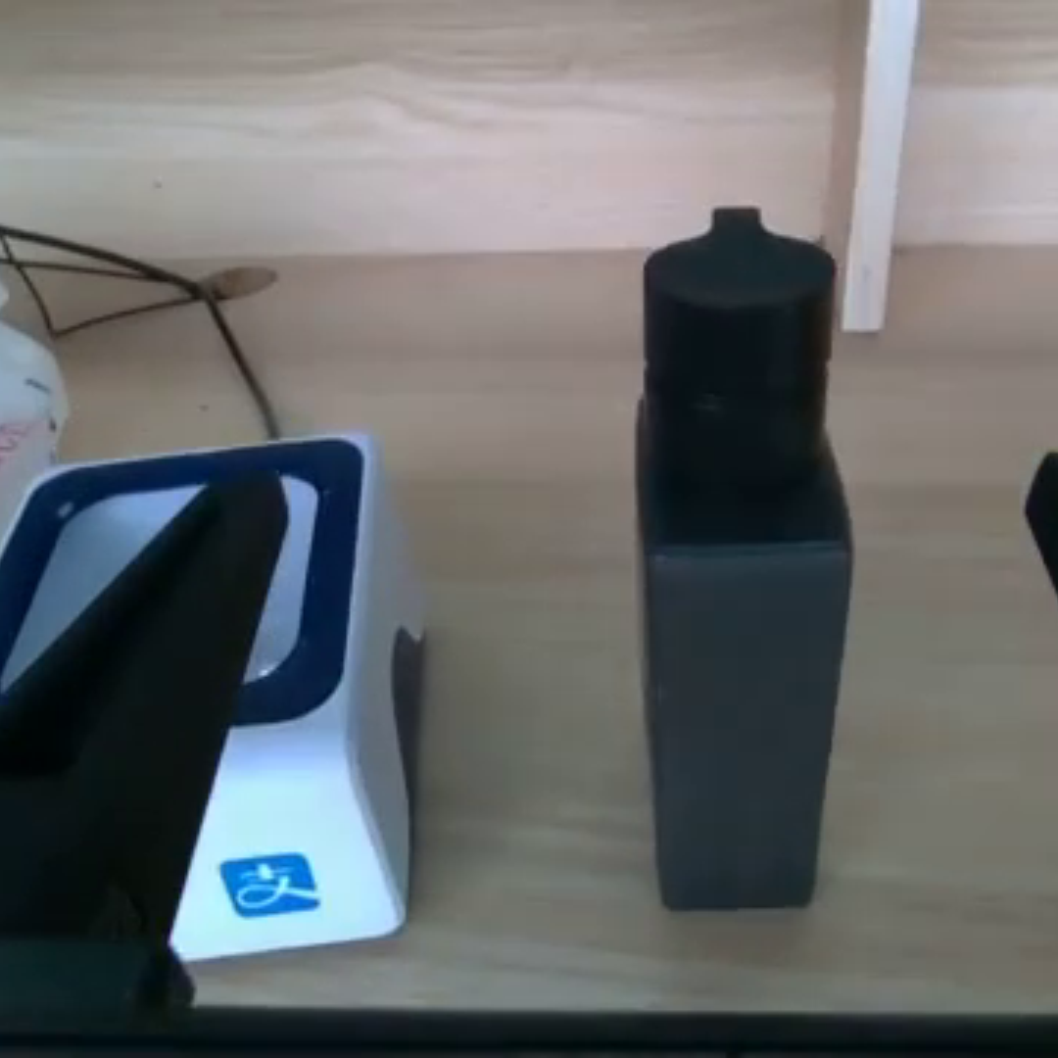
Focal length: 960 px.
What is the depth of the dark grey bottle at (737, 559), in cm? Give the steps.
True span ≈ 3.2 cm
Endpoints: (642, 563), (850, 555)
Apparent span = √((850 - 642)² + (563 - 555)²) = 208 px
Distance = focal length · true span / apparent span = 960 · 3.2 / 208 = 14.8 cm
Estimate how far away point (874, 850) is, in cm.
22.1
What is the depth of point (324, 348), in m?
0.457
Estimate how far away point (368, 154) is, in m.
0.517
